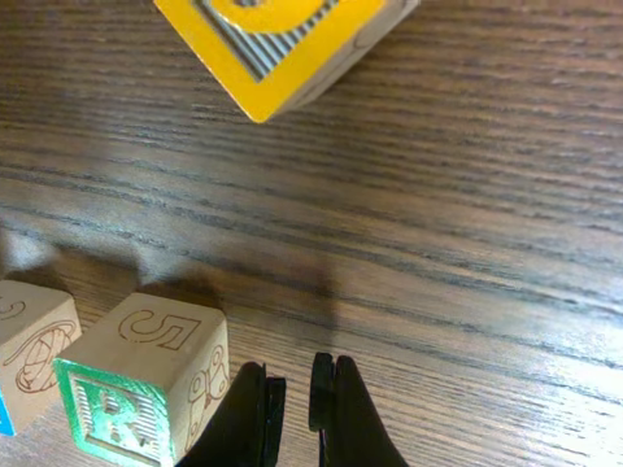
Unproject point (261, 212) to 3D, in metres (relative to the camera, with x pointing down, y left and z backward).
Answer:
(-0.005, 0.012, -0.100)

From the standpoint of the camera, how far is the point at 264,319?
11.0cm

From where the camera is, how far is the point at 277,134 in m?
0.093

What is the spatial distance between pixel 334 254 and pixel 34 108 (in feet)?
0.287

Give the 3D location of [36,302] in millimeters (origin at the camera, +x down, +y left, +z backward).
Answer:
(21, 82, -118)

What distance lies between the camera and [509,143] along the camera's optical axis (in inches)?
3.28

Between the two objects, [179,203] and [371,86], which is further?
[179,203]

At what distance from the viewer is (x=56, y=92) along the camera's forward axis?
0.333 feet

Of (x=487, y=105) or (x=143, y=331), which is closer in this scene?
(x=487, y=105)

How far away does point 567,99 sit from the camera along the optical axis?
3.09 inches

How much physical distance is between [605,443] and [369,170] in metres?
0.080

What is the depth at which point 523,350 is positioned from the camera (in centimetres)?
9.6

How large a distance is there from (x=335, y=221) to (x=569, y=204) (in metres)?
0.045

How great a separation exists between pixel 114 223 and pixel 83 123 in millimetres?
28

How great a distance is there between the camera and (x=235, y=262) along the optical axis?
4.19 inches

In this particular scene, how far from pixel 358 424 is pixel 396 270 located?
4.1 centimetres

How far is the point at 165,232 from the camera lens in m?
0.109

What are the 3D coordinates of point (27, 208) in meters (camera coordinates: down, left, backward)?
(-0.008, 0.085, -0.118)

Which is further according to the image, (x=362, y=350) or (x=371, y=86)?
(x=362, y=350)

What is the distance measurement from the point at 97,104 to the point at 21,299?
0.066 metres

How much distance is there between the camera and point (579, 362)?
9.4 centimetres
